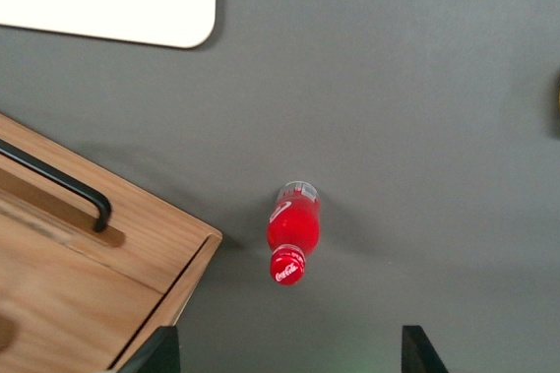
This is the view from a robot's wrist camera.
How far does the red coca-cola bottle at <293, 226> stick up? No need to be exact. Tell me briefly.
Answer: In this pose, the height of the red coca-cola bottle at <293, 226> is 0.19 meters.
